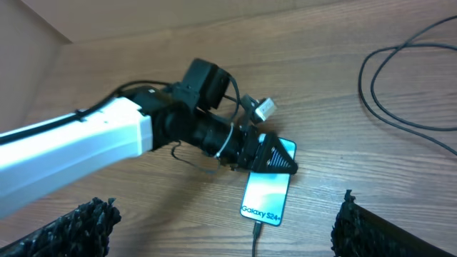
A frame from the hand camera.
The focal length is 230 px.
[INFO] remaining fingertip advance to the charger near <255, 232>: 22.7 centimeters
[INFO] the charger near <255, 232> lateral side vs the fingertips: Right
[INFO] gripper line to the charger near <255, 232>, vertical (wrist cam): 27.1 centimeters down
